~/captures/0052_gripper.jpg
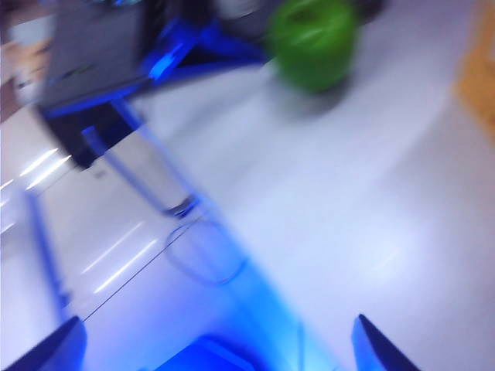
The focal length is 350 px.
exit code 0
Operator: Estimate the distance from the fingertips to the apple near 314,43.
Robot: ~25.1 cm
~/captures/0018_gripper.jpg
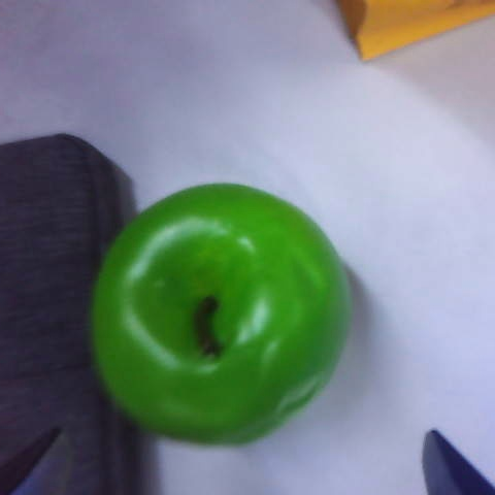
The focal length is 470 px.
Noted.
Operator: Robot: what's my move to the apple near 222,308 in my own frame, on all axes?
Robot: 0.9 cm left, 0.5 cm up, 3.6 cm forward
